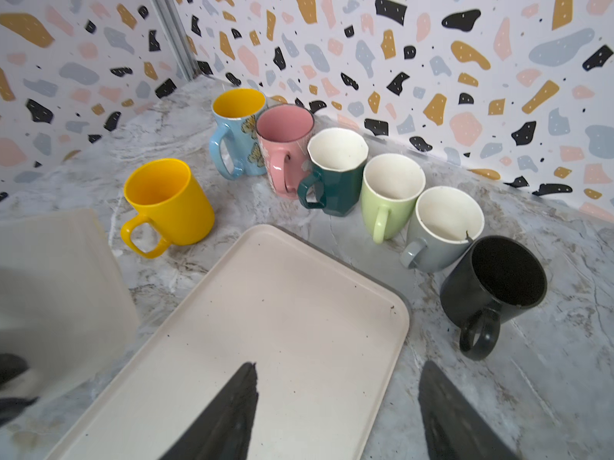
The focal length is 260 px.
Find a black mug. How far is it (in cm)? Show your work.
Pixel: (494, 262)
Opposite edges: (455, 324), (528, 250)
Size in the image = sqrt((528 - 455)**2 + (324 - 250)**2) = 104 px
Actual size ~ 11.9 cm
Depth = focal length * actual size / size in the image = 260 * 11.9 / 104 = 29.8 cm
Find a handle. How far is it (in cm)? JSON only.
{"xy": [141, 219], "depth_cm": 32.5}
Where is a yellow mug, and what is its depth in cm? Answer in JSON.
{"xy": [176, 213], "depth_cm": 34.0}
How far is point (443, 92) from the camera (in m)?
0.46
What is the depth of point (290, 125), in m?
0.41
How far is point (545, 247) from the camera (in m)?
0.41
